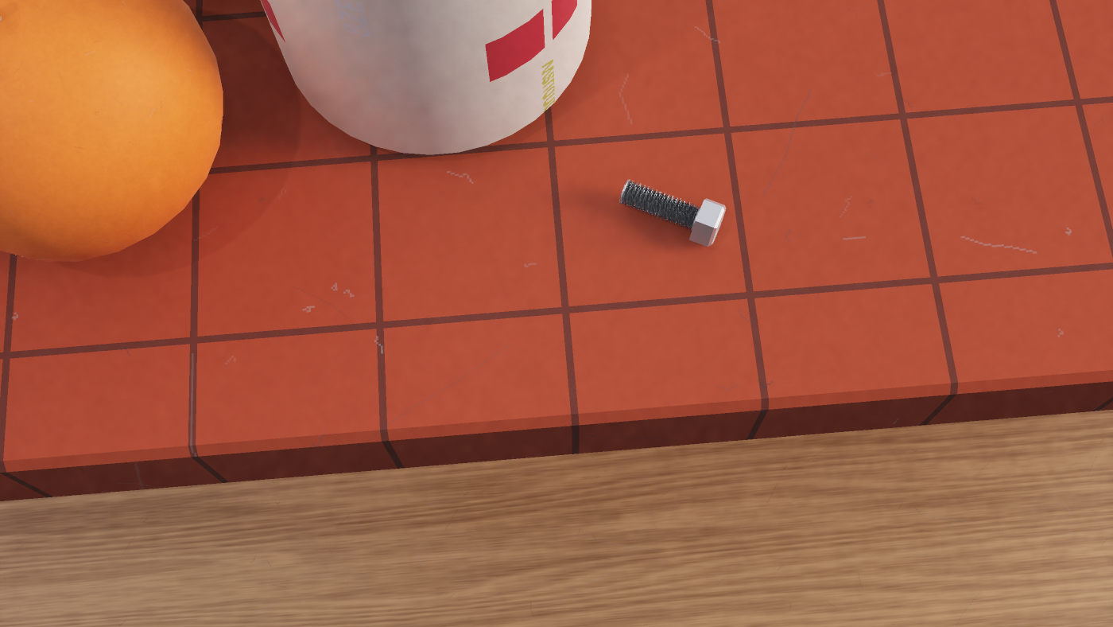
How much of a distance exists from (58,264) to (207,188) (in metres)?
0.037

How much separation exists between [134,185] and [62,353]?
0.170ft

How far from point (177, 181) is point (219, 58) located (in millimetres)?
57

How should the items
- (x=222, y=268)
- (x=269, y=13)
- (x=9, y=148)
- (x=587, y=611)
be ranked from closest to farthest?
(x=9, y=148) → (x=269, y=13) → (x=222, y=268) → (x=587, y=611)

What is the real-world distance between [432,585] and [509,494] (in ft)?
0.268

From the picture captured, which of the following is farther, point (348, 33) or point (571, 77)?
point (571, 77)

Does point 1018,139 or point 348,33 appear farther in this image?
point 1018,139

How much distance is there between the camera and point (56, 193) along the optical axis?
0.791 ft

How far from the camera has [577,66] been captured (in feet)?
0.958

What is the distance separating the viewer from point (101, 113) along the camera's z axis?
238 millimetres

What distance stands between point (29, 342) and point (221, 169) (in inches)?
2.22

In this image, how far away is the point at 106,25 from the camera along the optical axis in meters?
0.240

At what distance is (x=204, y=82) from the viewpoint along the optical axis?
0.258m

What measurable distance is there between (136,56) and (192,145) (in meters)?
0.021

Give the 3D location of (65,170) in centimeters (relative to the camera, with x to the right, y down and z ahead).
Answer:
(-9.2, -2.7, 23.9)

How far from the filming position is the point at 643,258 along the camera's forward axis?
284mm

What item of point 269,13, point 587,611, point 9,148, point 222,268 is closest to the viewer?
point 9,148

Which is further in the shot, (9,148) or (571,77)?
(571,77)

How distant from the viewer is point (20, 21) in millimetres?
235

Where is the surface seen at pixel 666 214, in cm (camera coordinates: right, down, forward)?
(2.4, -2.2, 28.1)

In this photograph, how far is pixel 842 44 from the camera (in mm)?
301

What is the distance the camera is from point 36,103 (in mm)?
234

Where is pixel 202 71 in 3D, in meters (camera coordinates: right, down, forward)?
(-0.071, -0.049, 0.257)
